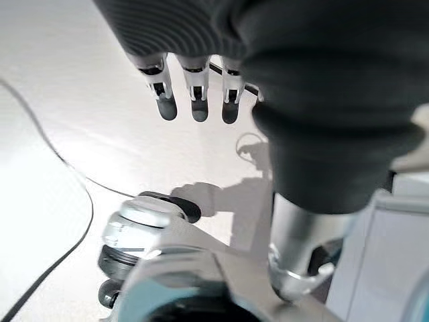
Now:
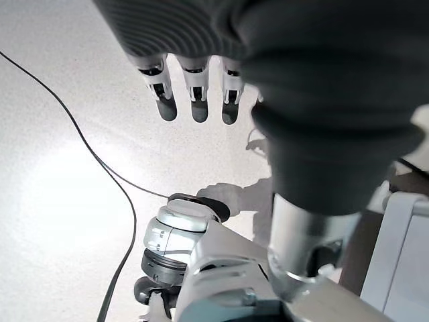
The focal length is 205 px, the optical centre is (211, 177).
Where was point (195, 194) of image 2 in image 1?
[167, 193]
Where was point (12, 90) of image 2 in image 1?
out of view
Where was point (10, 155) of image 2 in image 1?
out of view
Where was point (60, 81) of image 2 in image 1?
[21, 74]
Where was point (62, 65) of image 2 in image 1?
[24, 57]
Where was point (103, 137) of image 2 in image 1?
[67, 133]
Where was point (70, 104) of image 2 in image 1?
[31, 97]
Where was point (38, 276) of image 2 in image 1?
out of view
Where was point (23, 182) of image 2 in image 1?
out of view
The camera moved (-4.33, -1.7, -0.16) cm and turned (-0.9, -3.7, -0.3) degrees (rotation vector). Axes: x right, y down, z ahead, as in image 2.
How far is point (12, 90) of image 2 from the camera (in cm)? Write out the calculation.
In image 1: out of view, so can't triangulate
Depth ≈ 52.5 cm
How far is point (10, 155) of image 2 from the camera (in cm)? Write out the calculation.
In image 1: out of view, so can't triangulate
Depth ≈ 52.4 cm
